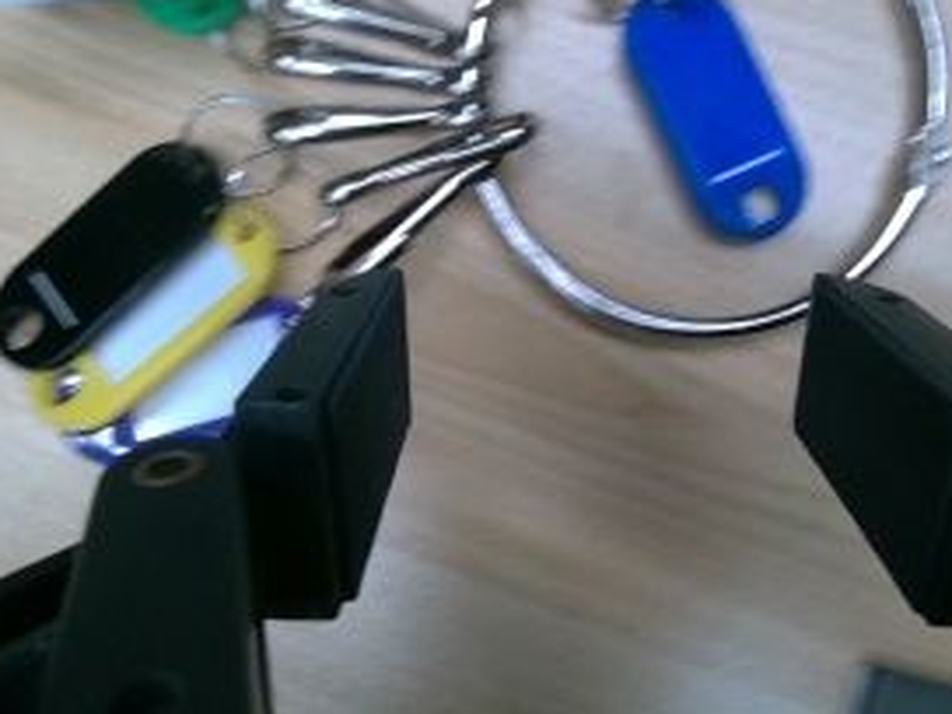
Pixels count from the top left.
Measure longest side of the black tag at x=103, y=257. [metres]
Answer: about 0.046 metres
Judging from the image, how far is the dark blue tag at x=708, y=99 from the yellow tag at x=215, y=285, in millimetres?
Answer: about 90 millimetres
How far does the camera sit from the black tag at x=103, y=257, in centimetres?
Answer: about 12.6 centimetres
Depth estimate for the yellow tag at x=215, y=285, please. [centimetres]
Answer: about 12.7 centimetres
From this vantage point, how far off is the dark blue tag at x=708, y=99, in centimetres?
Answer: about 13.3 centimetres
